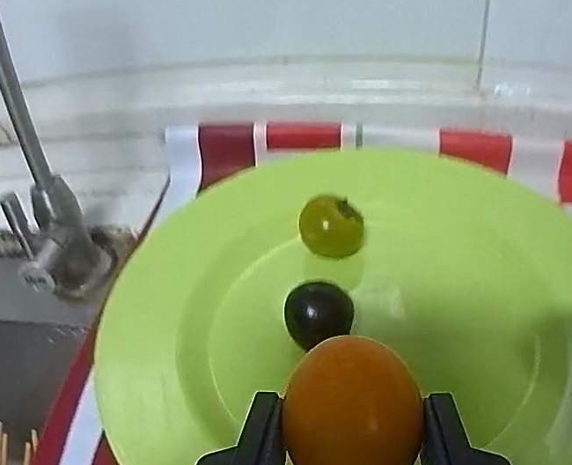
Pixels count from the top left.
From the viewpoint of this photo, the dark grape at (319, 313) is 199 mm away.
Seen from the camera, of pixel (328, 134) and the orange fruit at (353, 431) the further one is pixel (328, 134).
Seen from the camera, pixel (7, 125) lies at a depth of 329 mm.
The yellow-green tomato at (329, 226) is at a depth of 236 mm.
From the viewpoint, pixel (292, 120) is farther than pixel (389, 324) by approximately 82 mm.
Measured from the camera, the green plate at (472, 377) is 194 mm away.
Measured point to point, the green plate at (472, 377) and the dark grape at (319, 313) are 64 mm apart.
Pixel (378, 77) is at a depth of 293 mm.
